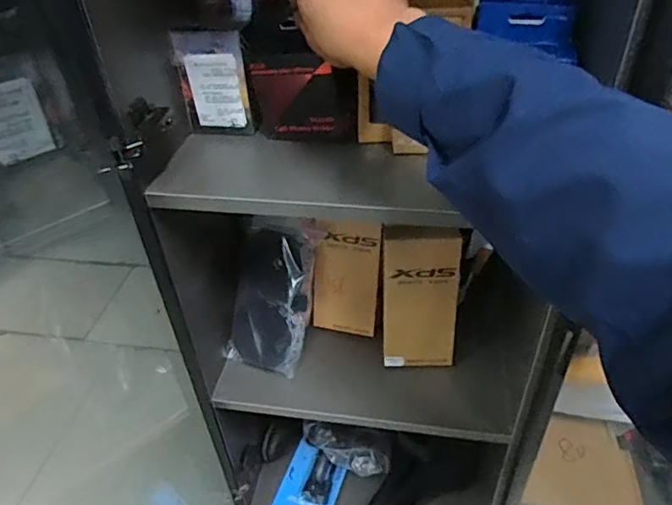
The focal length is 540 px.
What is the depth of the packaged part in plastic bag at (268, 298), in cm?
71.8
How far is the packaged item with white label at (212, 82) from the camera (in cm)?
55.0
